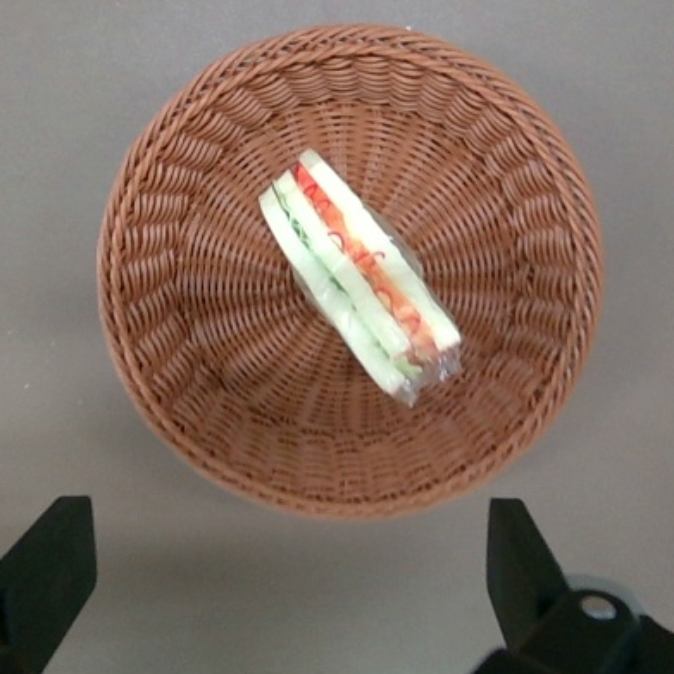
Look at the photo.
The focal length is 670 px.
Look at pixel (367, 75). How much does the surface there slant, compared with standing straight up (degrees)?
About 26 deg
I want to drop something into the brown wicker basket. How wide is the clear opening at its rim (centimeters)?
About 27.4 cm
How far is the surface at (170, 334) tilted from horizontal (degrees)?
About 62 deg
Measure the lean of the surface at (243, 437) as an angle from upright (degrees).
About 31 deg
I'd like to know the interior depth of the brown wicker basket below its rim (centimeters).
About 4.5 cm
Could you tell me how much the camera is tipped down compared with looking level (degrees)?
About 74 deg
